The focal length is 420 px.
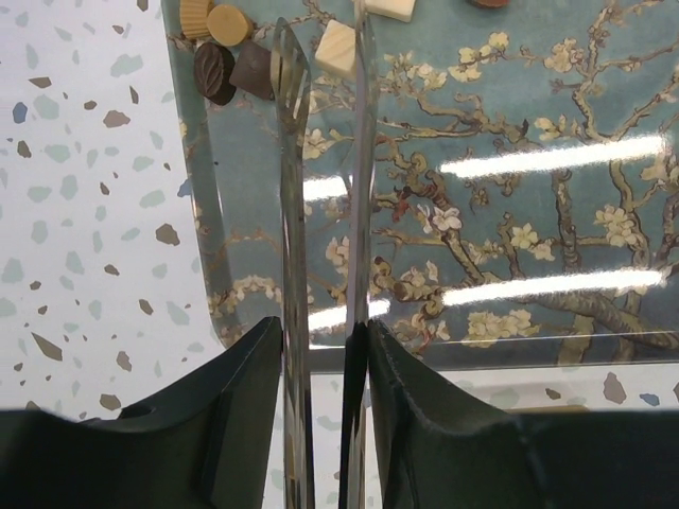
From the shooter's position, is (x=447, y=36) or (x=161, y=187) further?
(x=161, y=187)

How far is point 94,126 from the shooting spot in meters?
0.293

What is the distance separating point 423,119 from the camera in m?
0.245

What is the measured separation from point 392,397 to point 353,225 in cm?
18.7

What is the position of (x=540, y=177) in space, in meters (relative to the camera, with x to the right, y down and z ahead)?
(0.112, -0.046, 0.238)

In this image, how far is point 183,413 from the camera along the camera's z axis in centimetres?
6.9

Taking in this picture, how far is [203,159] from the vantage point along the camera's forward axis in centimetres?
27.1

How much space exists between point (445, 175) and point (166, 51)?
20.3 centimetres

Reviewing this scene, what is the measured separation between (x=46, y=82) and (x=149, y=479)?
346 mm

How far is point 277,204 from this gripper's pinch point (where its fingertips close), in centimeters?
14.1

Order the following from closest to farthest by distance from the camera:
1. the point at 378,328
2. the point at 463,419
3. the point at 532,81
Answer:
1. the point at 463,419
2. the point at 378,328
3. the point at 532,81

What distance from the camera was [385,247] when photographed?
10.30 inches

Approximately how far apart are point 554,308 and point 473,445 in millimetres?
237

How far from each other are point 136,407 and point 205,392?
0.49 inches

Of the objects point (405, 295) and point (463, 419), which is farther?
point (405, 295)

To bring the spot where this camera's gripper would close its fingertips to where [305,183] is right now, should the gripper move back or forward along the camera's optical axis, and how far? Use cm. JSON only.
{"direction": "forward", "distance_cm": 11.7}

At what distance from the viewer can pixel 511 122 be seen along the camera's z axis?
236 millimetres

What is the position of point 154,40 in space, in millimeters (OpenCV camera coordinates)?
(-129, -146, 276)

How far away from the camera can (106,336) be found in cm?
31.8

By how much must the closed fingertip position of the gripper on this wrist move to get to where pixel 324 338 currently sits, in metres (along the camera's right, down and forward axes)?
(-0.007, 0.030, 0.132)

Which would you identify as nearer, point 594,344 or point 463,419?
point 463,419

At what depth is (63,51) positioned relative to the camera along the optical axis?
0.289m

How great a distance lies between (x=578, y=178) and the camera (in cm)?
23.4

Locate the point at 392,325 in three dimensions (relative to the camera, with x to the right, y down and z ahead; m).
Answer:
(0.030, 0.044, 0.270)

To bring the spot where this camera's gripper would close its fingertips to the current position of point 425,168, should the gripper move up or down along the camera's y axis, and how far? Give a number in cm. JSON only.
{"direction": "up", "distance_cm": 7.8}

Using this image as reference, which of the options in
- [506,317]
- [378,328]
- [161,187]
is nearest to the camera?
[378,328]

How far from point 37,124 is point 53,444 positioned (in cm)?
35.2
